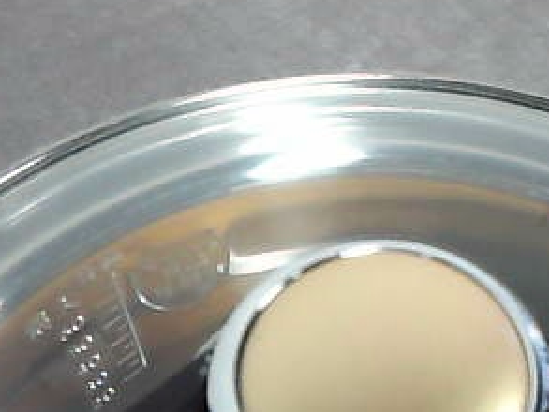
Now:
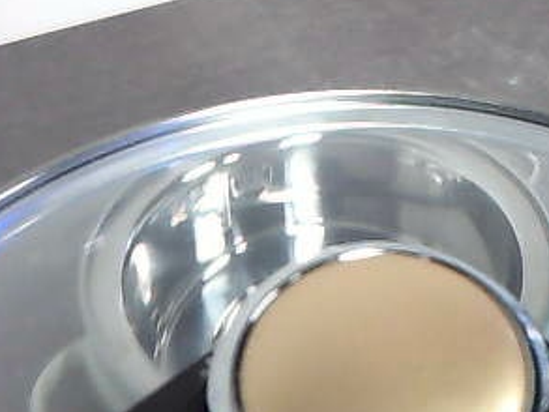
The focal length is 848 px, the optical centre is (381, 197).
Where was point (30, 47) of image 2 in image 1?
out of view
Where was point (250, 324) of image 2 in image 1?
moved
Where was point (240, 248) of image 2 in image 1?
out of view
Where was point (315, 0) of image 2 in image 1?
out of view
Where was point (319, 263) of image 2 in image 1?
moved
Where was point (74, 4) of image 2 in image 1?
out of view
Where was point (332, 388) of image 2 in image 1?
moved
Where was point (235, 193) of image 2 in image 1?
out of view
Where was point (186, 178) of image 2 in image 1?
out of view
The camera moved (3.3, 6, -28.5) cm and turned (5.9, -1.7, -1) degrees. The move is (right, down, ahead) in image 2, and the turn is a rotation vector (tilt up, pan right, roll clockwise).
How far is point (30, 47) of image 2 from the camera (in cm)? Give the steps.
Match in image 1: out of view, so can't triangulate
Depth by eye ~ 79.0 cm
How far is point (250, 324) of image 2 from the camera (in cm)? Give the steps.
Match in image 1: it moved, so can't triangulate
Depth by eye ~ 10.2 cm
